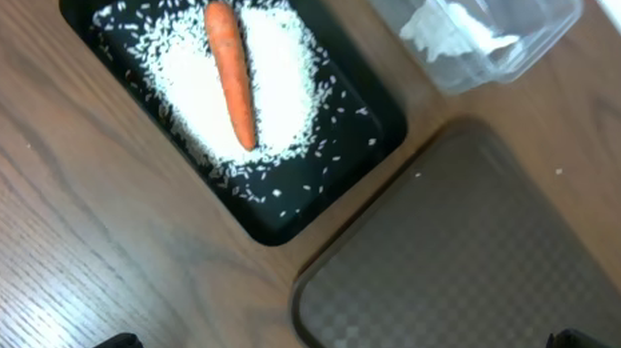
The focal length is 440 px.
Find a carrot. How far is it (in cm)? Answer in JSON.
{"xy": [221, 19], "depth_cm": 38.0}
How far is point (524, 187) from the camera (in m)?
0.50
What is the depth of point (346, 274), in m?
0.43
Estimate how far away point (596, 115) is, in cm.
53.9
